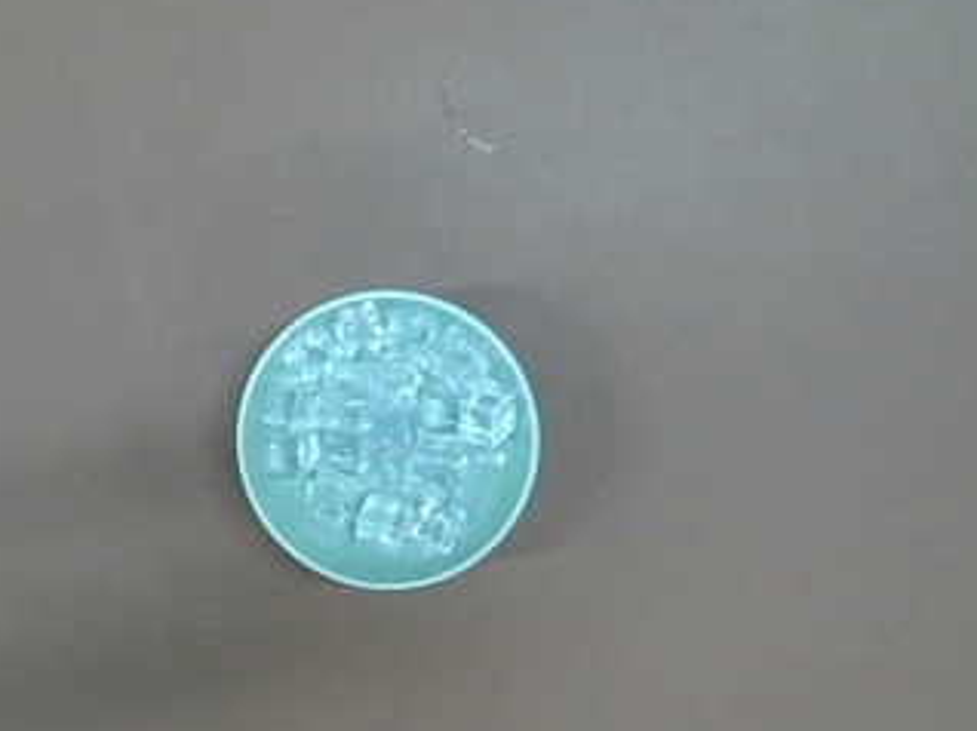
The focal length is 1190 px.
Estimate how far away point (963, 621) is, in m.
0.592
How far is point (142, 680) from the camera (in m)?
0.606
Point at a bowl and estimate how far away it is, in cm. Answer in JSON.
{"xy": [274, 505], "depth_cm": 54.8}
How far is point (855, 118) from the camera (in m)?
0.555
